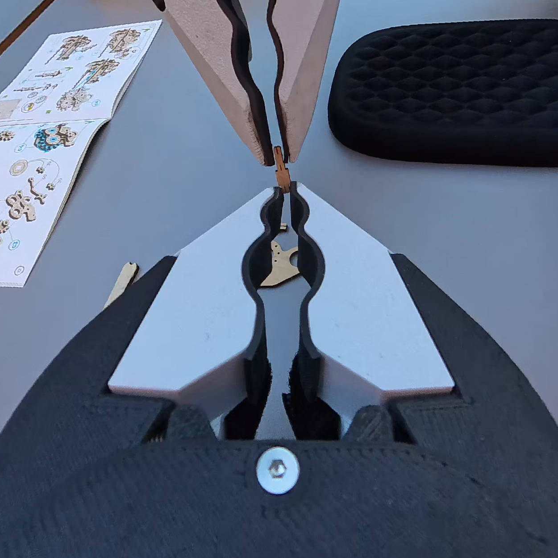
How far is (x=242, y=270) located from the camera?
92 millimetres

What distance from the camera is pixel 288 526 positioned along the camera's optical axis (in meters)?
0.05

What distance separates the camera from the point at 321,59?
11.4 cm

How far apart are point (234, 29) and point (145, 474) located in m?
0.12

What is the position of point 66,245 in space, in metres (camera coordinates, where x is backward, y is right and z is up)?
(-0.240, -0.140, 0.026)

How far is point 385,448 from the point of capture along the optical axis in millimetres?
57

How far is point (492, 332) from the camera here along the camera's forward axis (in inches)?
6.64

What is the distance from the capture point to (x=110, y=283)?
0.724 ft

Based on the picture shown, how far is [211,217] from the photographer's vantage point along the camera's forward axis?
0.23 metres

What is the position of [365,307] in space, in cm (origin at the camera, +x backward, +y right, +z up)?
(-8.2, 1.9, -0.5)

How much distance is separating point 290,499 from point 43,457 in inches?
1.53

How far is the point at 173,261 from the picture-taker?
0.315 feet

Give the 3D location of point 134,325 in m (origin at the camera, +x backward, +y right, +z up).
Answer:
(-0.080, -0.031, -0.009)

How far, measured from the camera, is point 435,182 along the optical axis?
20.5 centimetres
